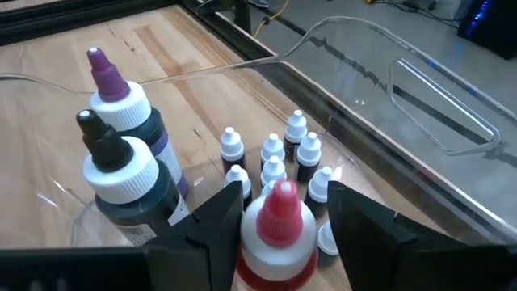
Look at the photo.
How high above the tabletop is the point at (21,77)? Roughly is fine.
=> It's 0cm up.
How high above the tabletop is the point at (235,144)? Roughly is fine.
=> It's 4cm up.
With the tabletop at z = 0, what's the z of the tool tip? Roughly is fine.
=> I'd estimate 9cm.
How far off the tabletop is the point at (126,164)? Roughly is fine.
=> It's 10cm up.
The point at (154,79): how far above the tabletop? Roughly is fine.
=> Its height is 0cm.
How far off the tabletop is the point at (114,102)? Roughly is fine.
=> It's 10cm up.
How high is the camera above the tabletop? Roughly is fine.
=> The camera is at 19cm.
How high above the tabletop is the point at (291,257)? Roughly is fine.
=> It's 10cm up.
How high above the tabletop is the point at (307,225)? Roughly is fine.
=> It's 10cm up.
